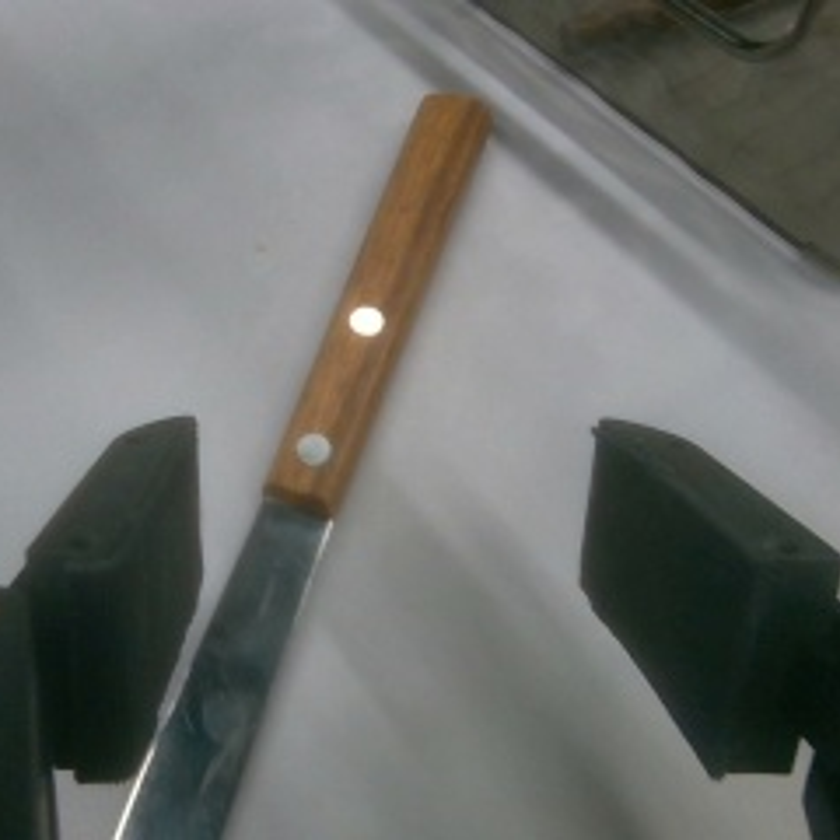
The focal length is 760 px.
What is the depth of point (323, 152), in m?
0.176
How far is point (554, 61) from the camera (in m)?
0.176
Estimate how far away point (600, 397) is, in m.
0.140
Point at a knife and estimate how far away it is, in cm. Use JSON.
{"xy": [183, 796], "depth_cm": 11.5}
